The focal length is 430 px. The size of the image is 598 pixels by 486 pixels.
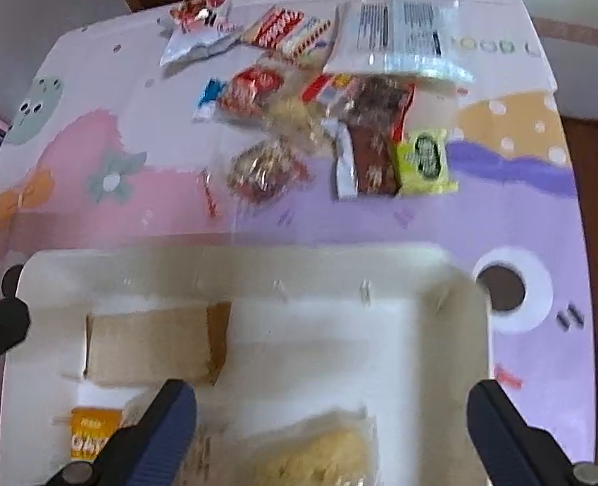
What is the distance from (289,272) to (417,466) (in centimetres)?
15.7

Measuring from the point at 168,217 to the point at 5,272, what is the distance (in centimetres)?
21.0

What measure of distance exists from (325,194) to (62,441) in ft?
0.980

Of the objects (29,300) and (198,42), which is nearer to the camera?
(29,300)

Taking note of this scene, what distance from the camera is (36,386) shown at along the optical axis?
10.57 inches

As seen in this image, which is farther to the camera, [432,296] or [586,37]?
[586,37]

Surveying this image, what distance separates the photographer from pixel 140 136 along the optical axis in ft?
1.359

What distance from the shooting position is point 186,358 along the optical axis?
0.299 m

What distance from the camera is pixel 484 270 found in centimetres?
29.8

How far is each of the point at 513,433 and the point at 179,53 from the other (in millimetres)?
436

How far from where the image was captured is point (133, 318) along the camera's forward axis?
0.322m

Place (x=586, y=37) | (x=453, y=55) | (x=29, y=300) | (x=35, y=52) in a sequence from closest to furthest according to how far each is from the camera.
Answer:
(x=29, y=300)
(x=453, y=55)
(x=586, y=37)
(x=35, y=52)

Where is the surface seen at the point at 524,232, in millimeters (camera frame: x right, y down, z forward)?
(175, -10, 304)

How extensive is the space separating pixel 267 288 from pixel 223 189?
0.371 ft

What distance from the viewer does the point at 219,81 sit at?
0.415 metres

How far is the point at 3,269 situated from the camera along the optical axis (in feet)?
1.278

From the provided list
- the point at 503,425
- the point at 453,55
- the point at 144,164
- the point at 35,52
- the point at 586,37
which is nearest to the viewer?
the point at 503,425

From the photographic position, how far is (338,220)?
33.5cm

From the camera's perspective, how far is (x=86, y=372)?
31.5cm

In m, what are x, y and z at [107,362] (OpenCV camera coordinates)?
(-0.154, 0.092, 0.309)

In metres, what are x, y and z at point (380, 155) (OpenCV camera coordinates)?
(0.063, -0.070, 0.333)

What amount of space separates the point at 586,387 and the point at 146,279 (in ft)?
1.086

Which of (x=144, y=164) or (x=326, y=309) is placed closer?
(x=326, y=309)
